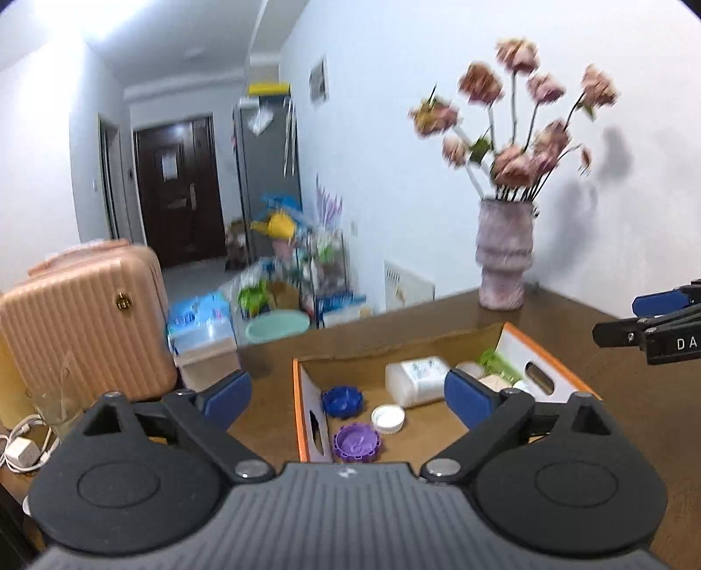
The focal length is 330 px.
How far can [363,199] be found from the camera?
5.780 feet

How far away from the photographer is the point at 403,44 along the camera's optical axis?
3.505 feet

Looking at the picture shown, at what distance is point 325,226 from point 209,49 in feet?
8.552

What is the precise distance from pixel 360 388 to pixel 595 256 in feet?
2.054

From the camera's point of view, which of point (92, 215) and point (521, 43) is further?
point (92, 215)

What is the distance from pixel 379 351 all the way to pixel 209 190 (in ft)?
14.578

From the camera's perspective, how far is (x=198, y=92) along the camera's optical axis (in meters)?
3.556

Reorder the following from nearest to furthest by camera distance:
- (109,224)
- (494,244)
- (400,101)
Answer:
(494,244), (400,101), (109,224)

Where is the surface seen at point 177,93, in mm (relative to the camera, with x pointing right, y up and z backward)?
(-2383, 2734, -3440)

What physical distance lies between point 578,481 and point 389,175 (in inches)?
60.78

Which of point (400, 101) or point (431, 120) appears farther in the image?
point (400, 101)

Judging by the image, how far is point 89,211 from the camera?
2090 mm

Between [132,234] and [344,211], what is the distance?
3103 mm

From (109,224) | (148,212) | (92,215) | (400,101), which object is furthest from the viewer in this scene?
(148,212)

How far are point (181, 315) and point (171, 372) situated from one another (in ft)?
0.294

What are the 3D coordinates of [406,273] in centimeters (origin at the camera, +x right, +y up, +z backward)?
(25.7, 8.3, -148.4)

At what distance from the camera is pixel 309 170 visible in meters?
2.571

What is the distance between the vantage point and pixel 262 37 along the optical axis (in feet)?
7.893

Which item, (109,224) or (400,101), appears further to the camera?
(109,224)

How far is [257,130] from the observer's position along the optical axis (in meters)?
2.607

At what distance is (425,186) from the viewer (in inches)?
48.39

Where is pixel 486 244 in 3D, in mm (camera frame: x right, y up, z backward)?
(288, 102, -647)

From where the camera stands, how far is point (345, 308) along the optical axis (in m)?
1.893
